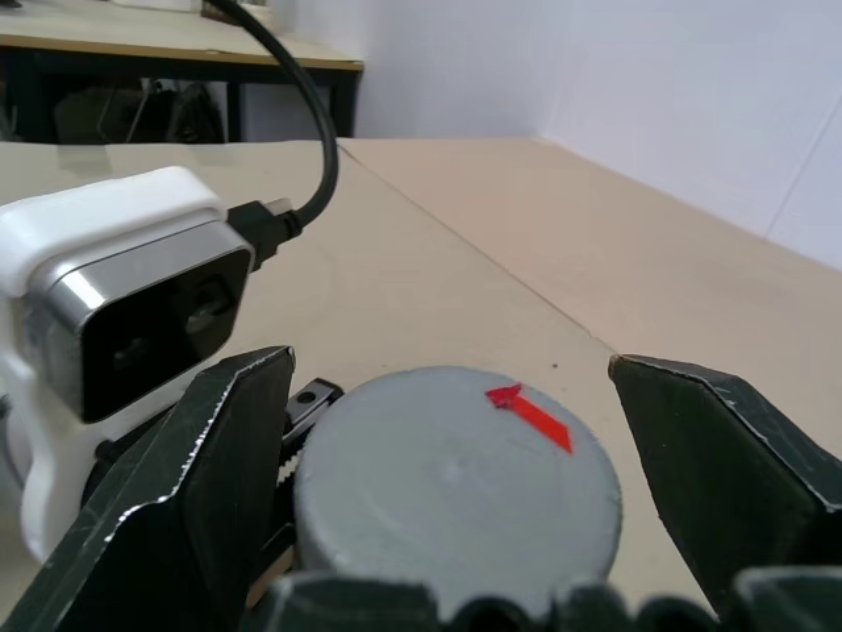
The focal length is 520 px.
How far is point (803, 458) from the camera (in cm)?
6.1
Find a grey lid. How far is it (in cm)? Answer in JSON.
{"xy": [428, 486], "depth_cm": 7.5}
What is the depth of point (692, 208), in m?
0.680
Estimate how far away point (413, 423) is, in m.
0.084
